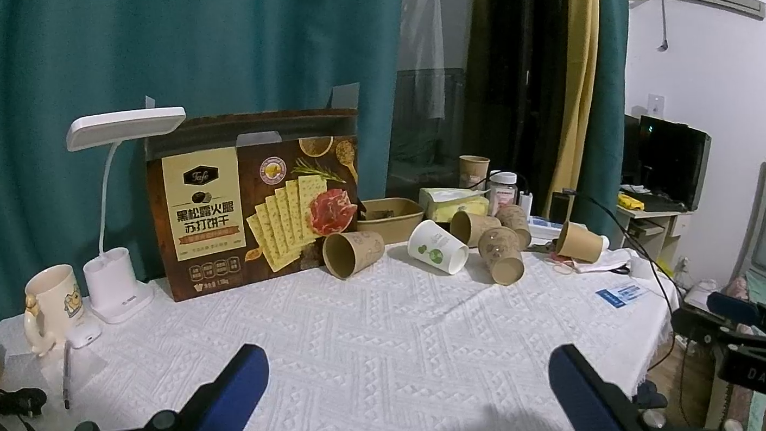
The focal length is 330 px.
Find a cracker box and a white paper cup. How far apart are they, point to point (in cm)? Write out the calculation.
Cracker box: pixel (246, 194), depth ≈ 43.6 cm
White paper cup: pixel (433, 245), depth ≈ 54.1 cm
Gap across the image ≈ 28.2 cm
Depth gap = 54.1 - 43.6 = 10.5 cm
Straight-line distance = √(gap across the image² + depth gap²) = √(28.2² + 10.5²) = 30.1 cm
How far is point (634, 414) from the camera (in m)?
0.064
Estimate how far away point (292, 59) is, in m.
0.518
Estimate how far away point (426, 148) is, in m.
1.478
